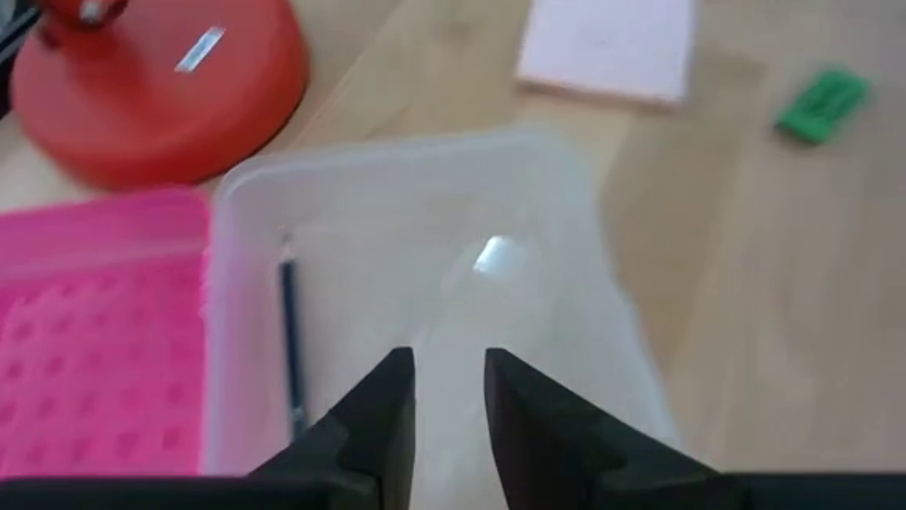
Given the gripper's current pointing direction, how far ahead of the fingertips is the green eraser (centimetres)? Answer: approx. 13.7cm
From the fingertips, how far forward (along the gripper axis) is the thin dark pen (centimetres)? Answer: approx. 7.9cm
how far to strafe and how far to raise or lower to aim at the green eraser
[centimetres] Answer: right: 17.0cm; up: 5.3cm
